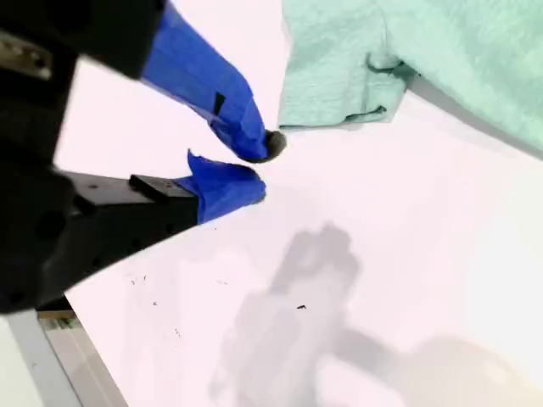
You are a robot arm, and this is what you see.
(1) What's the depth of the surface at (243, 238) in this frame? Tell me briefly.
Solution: Close to 19 cm.
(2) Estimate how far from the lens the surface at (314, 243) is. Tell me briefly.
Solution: Close to 16 cm.
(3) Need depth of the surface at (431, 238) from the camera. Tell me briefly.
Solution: 13 cm.
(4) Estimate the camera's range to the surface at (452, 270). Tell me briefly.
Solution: 12 cm, roughly.
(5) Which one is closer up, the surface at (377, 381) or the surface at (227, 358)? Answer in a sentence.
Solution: The surface at (377, 381) is the nearer one.
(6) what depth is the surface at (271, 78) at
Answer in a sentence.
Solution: It's about 19 cm away.
